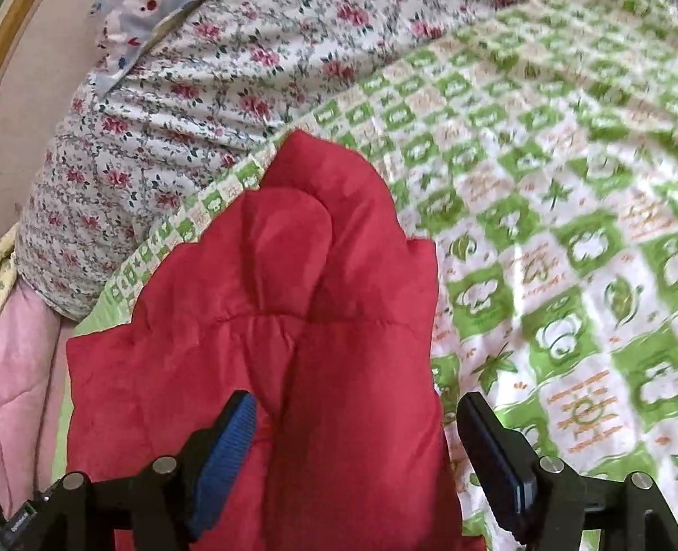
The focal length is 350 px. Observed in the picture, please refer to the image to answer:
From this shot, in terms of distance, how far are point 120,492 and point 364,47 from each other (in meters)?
0.539

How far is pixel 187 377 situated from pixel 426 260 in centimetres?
14.6

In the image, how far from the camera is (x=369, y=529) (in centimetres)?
8.6

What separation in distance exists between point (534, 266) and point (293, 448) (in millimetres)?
162

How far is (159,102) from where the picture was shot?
453mm

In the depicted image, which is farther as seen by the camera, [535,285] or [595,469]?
[535,285]

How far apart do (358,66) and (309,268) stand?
1.365 feet

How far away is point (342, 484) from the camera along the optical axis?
0.321ft

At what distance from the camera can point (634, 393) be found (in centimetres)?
10.4

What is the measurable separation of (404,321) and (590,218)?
0.143 metres

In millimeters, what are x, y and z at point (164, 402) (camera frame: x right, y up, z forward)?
(-105, -73, 176)

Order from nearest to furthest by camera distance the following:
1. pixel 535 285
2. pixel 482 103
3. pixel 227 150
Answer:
pixel 535 285 → pixel 482 103 → pixel 227 150

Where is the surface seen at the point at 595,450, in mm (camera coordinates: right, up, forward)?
(109, -72, 102)

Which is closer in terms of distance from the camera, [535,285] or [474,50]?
[535,285]

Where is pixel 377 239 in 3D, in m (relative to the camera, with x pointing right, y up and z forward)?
(0.018, 0.017, 0.164)

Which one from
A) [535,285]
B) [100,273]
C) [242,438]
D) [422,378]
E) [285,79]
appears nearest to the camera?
[242,438]

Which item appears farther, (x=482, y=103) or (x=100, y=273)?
(x=100, y=273)

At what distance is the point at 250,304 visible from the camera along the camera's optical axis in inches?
7.14

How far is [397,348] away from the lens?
0.120 metres

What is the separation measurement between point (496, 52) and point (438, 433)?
428mm

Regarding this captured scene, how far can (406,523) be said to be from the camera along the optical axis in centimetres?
8.5

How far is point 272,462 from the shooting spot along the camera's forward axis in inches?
5.12

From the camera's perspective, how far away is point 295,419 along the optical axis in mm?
128
